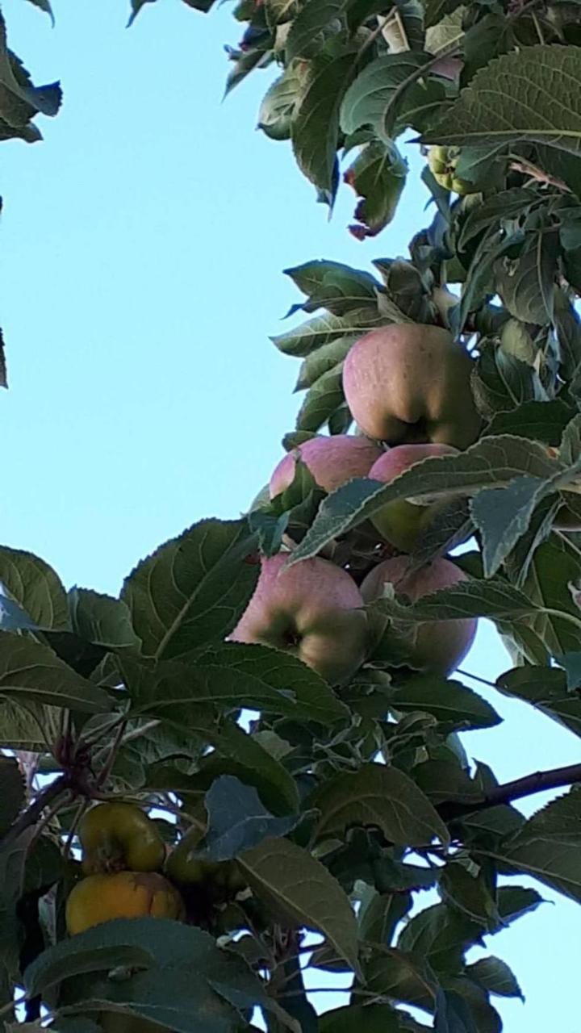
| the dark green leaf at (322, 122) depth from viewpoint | 115.4 cm |
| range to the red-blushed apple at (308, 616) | 99.1 cm |
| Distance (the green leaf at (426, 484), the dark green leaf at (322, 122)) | 38.6 cm |
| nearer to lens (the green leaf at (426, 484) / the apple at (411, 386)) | the green leaf |
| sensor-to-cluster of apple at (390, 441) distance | 110.1 cm |
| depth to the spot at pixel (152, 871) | 87.3 cm |
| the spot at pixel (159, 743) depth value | 90.6 cm |
